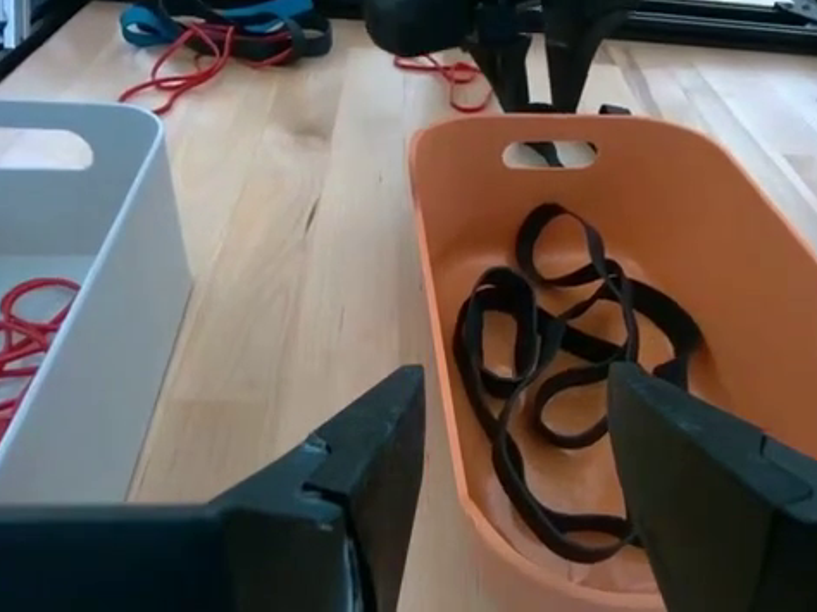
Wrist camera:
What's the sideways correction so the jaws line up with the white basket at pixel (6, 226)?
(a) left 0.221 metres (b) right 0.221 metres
(a) left 0.221 metres
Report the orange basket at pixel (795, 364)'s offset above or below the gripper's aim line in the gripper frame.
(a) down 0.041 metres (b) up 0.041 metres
(a) down 0.041 metres
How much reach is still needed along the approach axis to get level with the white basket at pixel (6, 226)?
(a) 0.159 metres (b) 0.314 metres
(a) 0.159 metres
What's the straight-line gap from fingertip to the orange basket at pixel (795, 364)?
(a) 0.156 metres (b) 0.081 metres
(a) 0.156 metres
